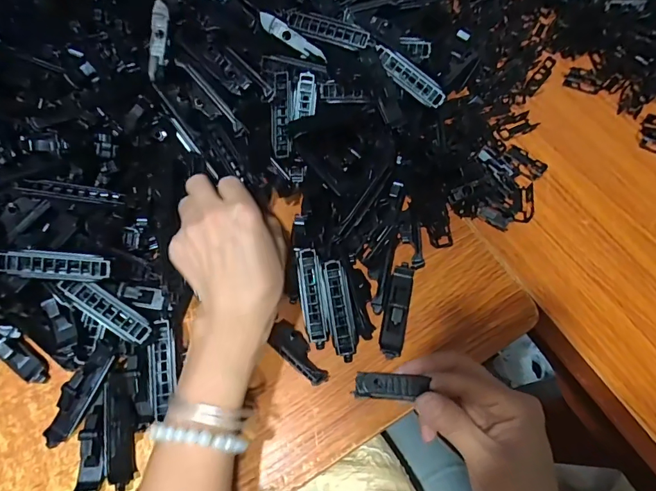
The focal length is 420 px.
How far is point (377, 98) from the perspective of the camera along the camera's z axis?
1.206 ft

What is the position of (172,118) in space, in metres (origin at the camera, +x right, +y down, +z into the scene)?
(-0.131, -0.107, 0.355)

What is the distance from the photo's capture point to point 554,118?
438 mm

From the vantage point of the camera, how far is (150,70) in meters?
0.347

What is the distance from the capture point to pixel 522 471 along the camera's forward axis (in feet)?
0.783

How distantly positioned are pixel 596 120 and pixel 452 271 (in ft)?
0.796

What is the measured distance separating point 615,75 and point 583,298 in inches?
10.84

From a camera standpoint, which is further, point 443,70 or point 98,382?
point 443,70

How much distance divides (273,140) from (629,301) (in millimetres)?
334

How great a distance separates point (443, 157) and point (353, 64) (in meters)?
0.111

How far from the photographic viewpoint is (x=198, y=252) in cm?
28.3

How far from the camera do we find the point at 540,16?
19.74 inches

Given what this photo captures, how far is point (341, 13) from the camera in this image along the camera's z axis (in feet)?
1.170

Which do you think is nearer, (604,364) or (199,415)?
(199,415)

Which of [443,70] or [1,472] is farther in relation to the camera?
[443,70]

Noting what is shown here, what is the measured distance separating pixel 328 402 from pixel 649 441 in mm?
242

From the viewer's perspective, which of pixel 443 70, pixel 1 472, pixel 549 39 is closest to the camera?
pixel 1 472

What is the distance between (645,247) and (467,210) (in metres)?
0.159

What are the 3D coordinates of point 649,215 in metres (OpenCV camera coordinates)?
(0.301, -0.028, 0.391)

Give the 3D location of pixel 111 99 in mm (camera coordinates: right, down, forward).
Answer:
(-176, -119, 340)

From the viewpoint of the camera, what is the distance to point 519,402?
25.2cm

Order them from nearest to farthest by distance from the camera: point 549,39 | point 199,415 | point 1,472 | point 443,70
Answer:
point 199,415
point 1,472
point 443,70
point 549,39

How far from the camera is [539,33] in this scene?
0.494m
